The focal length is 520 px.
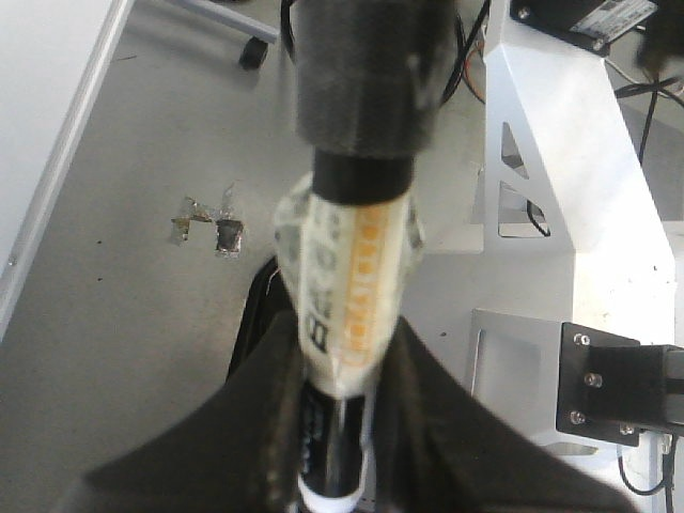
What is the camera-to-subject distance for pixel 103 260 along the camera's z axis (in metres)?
0.98

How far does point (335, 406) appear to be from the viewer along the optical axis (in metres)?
0.10

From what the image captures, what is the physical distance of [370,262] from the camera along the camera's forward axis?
0.263 ft

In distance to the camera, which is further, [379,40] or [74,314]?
[74,314]

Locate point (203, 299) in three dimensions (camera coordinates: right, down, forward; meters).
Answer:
(-0.271, 0.131, 1.022)

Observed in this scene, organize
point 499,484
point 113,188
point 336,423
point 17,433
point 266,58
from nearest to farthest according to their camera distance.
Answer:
point 499,484
point 336,423
point 17,433
point 113,188
point 266,58

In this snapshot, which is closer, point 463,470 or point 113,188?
point 463,470

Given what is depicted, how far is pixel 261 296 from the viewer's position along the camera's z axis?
1.04m

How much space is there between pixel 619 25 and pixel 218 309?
82.6 cm

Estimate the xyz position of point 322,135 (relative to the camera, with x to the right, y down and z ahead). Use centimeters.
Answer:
(-0.3, -1.3, 7.1)

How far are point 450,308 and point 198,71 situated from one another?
2.631 ft

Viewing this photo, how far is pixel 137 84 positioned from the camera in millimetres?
1084

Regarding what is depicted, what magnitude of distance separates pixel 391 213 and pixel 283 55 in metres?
1.21

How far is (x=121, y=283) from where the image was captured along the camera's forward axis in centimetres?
97.9

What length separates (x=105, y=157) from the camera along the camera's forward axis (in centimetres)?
102.8

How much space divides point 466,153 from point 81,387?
0.98 meters

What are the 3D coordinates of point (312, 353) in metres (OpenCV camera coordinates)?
(-0.005, 0.021, 0.093)

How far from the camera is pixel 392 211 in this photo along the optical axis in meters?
0.08

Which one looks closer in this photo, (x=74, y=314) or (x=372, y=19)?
(x=372, y=19)

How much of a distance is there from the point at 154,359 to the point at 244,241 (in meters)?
0.28

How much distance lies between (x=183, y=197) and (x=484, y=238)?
0.67m

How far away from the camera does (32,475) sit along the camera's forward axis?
0.86 m

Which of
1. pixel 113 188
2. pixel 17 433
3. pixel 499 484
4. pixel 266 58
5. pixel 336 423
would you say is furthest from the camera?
pixel 266 58
